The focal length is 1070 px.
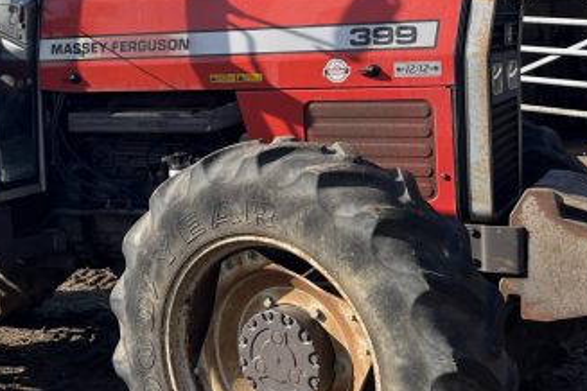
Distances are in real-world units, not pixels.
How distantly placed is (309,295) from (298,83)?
89 centimetres

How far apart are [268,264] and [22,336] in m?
2.38

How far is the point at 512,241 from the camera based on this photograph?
355 centimetres

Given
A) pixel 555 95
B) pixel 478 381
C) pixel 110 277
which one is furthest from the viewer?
pixel 555 95

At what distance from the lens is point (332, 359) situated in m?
3.29

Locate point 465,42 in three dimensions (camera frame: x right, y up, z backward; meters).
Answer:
(0.58, 0.52, -3.68)

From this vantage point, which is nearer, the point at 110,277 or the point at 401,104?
the point at 401,104

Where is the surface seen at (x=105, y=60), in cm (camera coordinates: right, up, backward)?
(-72, 52, -400)

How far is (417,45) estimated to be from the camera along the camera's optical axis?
3706 mm

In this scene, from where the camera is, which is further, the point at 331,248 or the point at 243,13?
the point at 243,13

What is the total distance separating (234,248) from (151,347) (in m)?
0.42

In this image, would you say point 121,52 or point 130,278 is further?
point 121,52

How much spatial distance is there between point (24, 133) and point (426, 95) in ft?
5.18

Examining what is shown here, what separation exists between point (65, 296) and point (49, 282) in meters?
0.79

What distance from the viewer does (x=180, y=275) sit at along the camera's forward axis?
330cm

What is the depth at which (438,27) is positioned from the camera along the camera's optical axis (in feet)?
12.1

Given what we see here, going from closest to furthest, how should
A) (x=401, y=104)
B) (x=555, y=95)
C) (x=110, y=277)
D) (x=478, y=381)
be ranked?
(x=478, y=381) < (x=401, y=104) < (x=110, y=277) < (x=555, y=95)

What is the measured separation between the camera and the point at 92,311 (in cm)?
574

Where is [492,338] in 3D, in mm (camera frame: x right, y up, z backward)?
(523, -375, -2980)

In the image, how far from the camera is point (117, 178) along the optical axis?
425 centimetres

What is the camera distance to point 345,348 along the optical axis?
3.28 m

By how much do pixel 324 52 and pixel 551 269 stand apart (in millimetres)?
1052

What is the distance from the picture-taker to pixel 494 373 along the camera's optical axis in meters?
2.95
